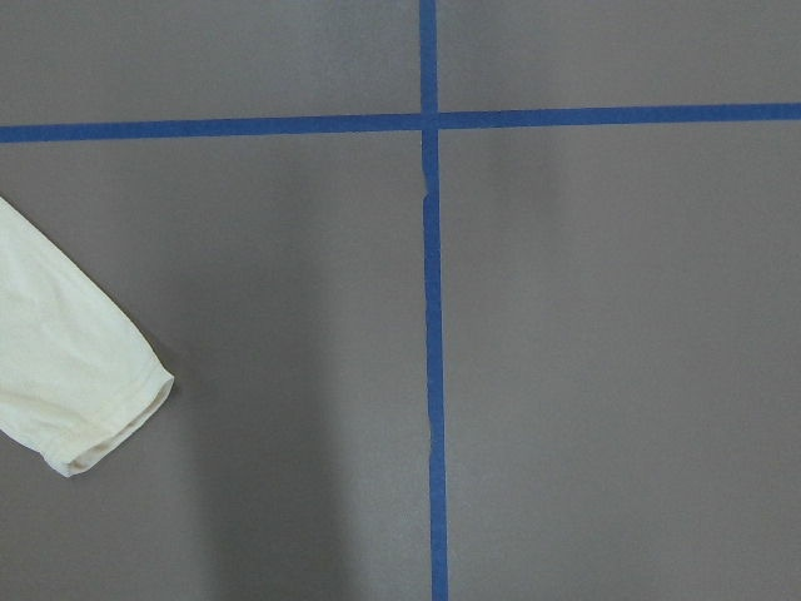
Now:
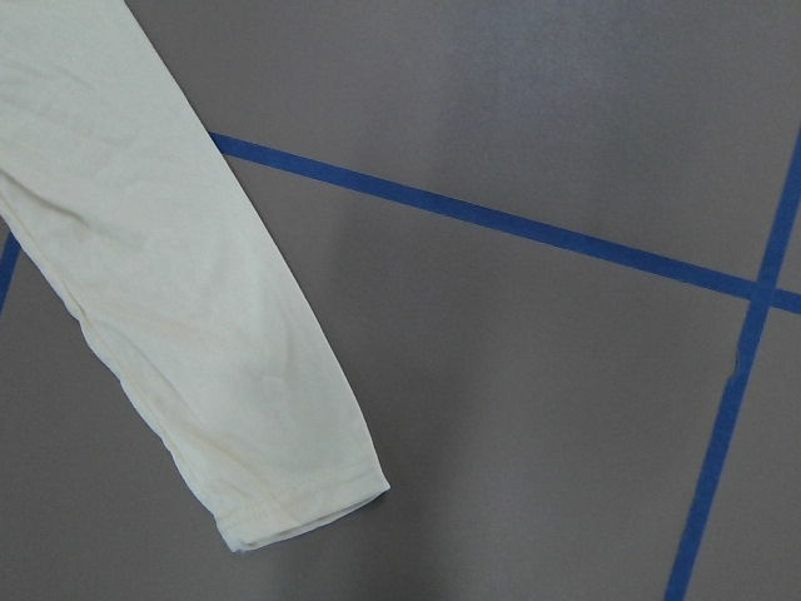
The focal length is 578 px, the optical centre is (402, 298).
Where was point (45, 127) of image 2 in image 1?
out of view
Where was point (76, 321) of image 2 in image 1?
out of view
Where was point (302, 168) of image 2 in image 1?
[15, 134]
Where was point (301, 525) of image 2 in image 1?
[115, 436]
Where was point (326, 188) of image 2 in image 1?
[41, 145]
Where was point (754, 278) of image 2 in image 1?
[420, 110]
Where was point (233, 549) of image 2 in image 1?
[66, 474]
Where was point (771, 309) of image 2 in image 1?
[439, 131]
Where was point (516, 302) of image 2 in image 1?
[234, 191]
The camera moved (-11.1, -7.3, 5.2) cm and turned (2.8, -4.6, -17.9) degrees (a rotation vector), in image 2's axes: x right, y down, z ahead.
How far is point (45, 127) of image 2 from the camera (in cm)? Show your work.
In image 1: out of view, so can't triangulate
Depth ≈ 33.0 cm
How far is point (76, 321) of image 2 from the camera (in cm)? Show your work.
In image 1: out of view, so can't triangulate
Depth ≈ 32.4 cm
